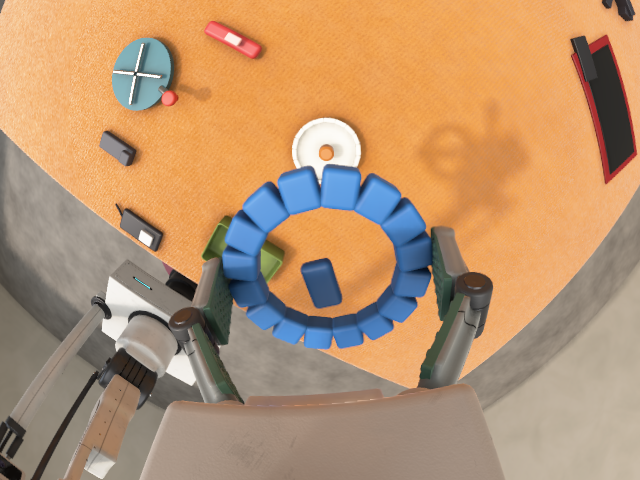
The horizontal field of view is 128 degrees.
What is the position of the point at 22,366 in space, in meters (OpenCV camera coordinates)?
(-2.970, 1.263, 1.518)

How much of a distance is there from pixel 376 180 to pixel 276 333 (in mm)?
109

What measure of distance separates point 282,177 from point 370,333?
4.19 inches

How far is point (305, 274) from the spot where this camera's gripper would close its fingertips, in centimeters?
2.2

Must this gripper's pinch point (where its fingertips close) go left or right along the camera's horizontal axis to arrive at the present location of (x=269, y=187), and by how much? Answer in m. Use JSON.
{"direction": "left", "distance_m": 0.028}

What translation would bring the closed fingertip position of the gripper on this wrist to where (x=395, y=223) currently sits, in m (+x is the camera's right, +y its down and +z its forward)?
(0.032, -0.021, -0.023)

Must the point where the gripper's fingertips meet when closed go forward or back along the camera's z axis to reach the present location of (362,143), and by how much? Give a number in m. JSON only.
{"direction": "forward", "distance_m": 0.338}

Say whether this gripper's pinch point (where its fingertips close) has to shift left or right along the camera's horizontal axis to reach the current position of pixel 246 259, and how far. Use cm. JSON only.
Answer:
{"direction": "left", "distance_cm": 4.2}

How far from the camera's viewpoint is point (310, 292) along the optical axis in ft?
0.475

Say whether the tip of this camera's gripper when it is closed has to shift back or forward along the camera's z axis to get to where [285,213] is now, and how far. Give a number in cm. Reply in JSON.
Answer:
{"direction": "back", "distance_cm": 2.4}

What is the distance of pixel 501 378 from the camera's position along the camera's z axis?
199.8cm

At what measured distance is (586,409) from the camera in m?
1.310

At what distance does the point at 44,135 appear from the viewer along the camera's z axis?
0.468 m

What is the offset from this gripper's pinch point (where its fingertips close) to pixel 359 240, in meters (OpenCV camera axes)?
(0.077, -0.012, 0.427)

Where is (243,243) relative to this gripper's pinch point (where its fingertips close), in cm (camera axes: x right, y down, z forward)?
(-4.3, -1.2, -1.6)

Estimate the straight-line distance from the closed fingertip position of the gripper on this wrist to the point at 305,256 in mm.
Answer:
449

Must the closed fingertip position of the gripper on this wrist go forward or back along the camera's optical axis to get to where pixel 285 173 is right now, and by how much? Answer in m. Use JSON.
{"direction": "back", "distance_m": 0.026}

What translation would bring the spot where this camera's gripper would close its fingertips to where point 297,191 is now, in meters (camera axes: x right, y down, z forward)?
(-0.014, -0.036, -0.029)

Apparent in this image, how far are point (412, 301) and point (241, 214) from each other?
0.350ft

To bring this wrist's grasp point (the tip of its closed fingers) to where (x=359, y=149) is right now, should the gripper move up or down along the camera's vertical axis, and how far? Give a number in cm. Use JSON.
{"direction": "up", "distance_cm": 17.1}
